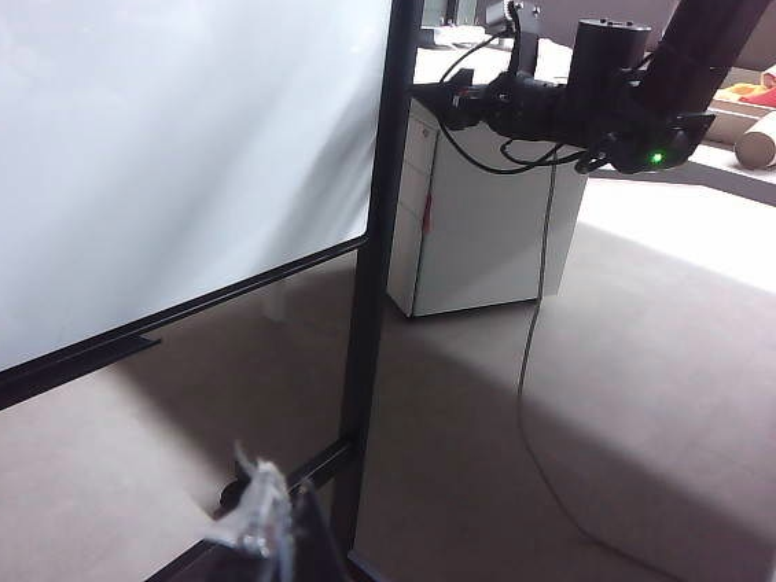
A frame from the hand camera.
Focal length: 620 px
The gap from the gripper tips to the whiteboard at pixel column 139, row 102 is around 0.440 meters.
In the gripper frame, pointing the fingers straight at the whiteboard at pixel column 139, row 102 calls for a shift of 0.154 meters left and 0.051 meters down.
